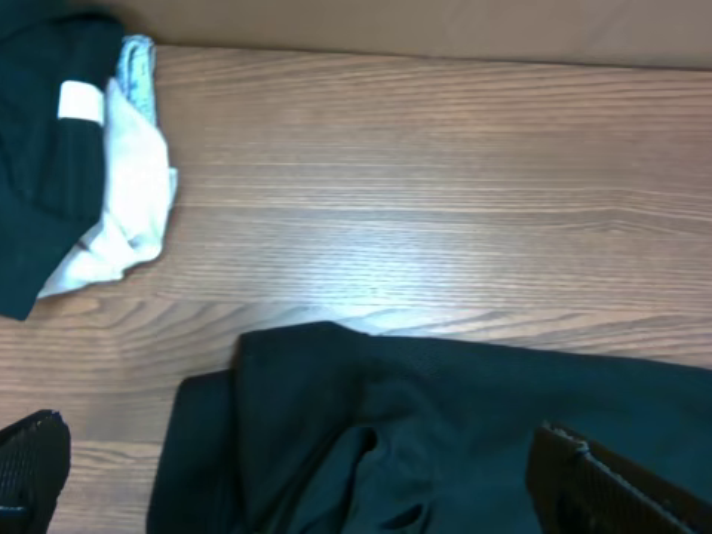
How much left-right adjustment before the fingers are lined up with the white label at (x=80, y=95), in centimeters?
16.2 left

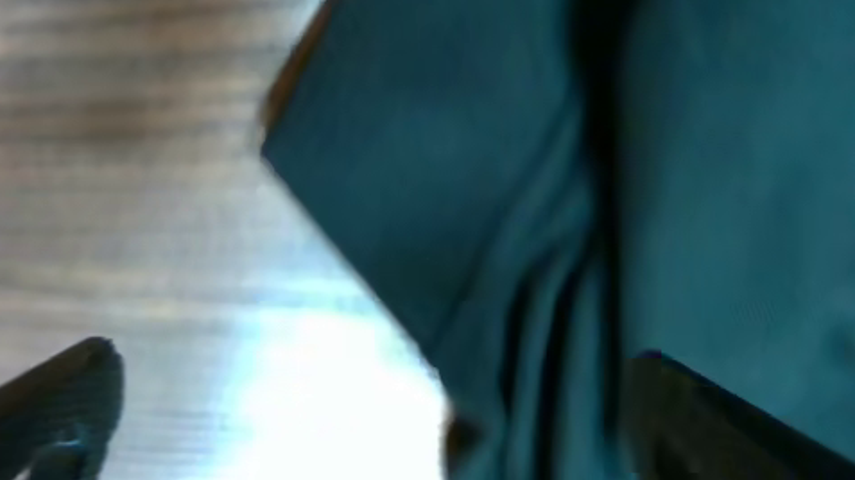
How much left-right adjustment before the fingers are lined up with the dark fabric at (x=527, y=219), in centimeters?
3.6 right

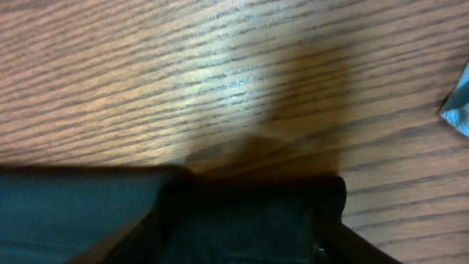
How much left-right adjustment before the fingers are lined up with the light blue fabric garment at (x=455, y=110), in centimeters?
8.1 right

